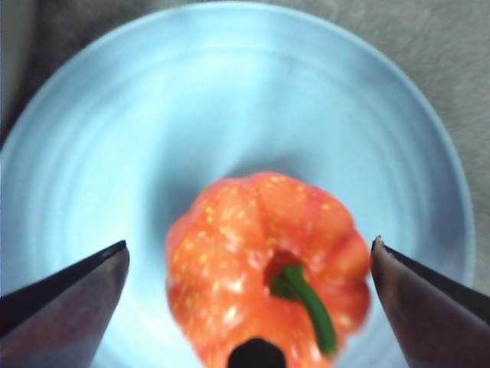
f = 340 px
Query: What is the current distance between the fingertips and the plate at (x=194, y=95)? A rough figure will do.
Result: That's about 0.08 m.
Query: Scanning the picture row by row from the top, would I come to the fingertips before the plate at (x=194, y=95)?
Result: No.
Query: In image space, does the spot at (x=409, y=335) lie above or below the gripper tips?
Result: In the 2D image, the spot at (x=409, y=335) is below the gripper tips.
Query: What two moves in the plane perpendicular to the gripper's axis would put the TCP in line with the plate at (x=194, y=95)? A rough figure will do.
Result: It's 0.03 m left and 0.05 m up.
